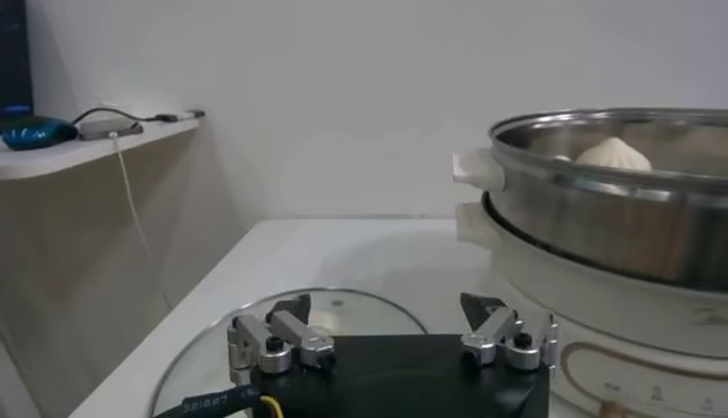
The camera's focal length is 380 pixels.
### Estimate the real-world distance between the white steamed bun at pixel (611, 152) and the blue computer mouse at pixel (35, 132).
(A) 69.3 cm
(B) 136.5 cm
A

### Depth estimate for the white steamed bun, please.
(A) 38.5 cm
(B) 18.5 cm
A

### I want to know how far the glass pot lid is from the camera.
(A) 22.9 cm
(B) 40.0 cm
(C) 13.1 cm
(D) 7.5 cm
B

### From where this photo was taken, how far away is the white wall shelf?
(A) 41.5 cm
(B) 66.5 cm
A

